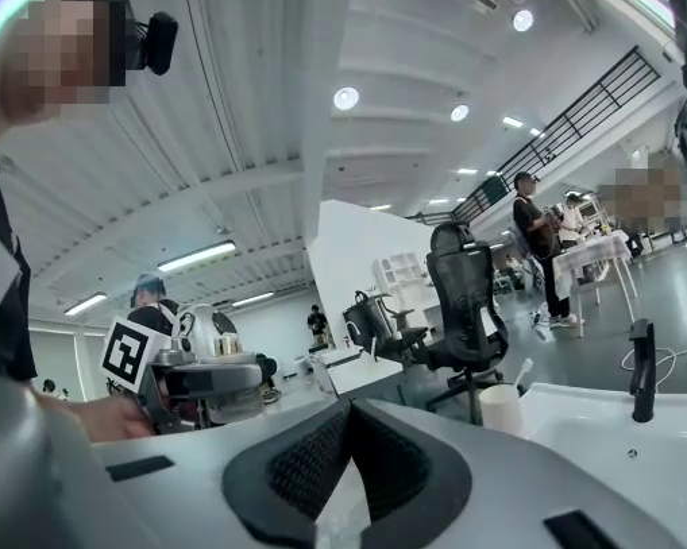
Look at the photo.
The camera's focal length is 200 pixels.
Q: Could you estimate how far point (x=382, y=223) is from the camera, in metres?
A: 4.517 metres from the camera.
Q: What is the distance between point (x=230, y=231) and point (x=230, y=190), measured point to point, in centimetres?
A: About 58.2 centimetres apart.
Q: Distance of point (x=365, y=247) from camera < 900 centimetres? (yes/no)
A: yes
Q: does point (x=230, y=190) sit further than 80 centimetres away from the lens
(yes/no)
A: yes
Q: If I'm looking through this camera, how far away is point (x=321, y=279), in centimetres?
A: Point (x=321, y=279) sits about 347.5 centimetres away.
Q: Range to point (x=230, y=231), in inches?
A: Point (x=230, y=231) sits about 91.2 inches away.
